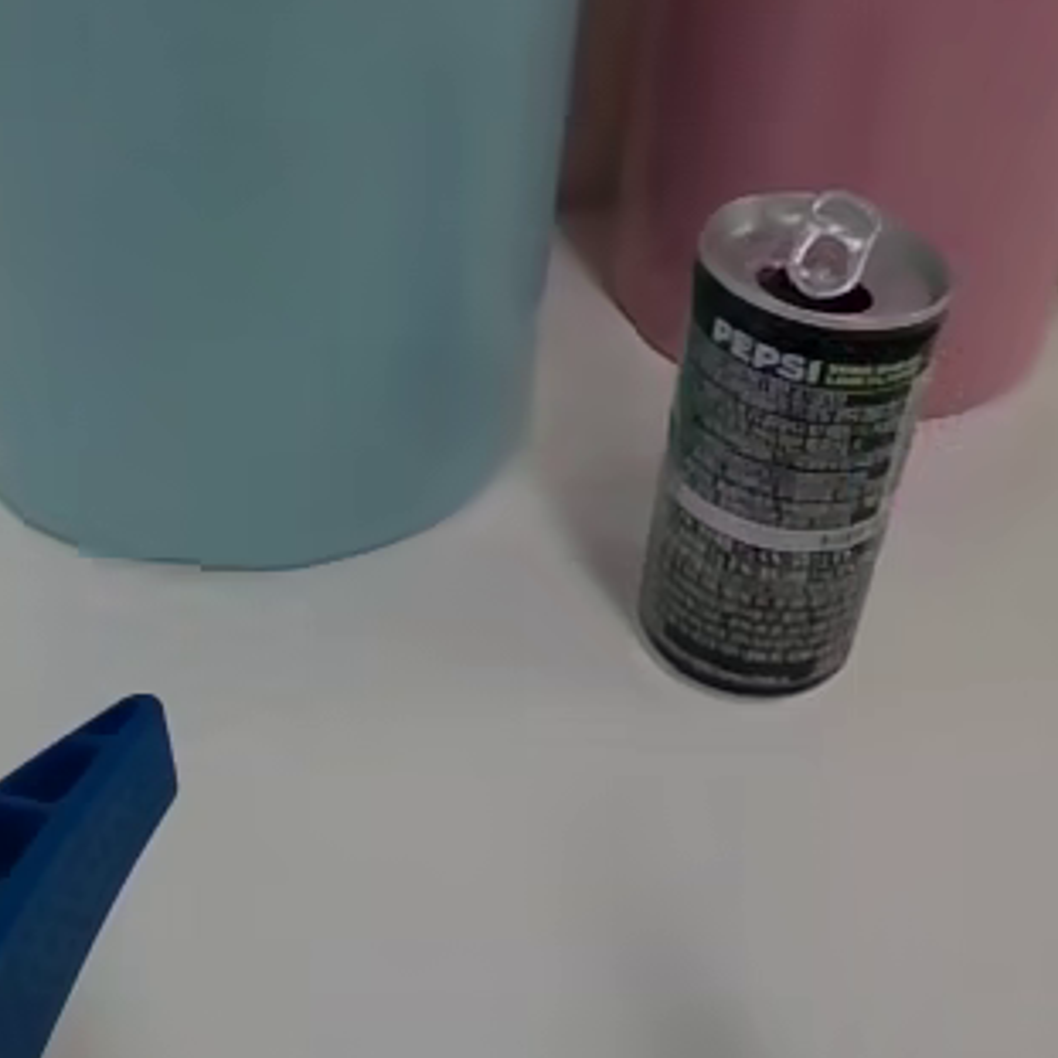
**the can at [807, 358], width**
4.8 cm

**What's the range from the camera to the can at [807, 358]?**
25.5 cm

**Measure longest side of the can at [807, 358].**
11.3 cm

